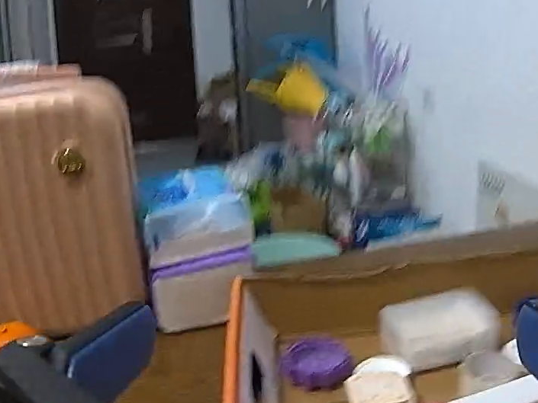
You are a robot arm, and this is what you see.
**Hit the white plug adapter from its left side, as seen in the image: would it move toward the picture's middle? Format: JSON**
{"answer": "no"}

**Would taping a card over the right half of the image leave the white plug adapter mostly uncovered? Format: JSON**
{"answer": "no"}

